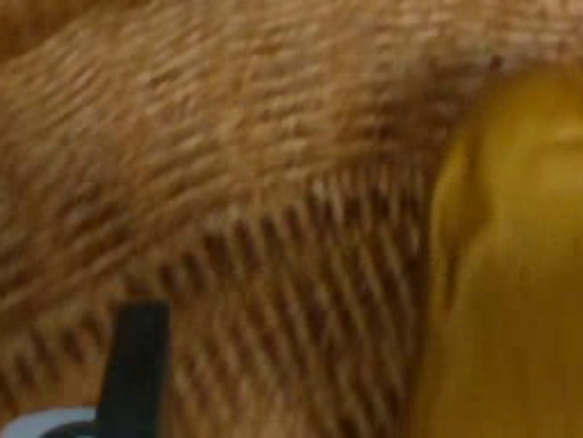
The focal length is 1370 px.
The point at (176, 83) is at a depth of 26 cm.
Taking depth into account, the point at (313, 149) and the point at (176, 83) are 3 cm apart.
Relative to the camera, the point at (313, 149) sits at a depth of 28 cm.
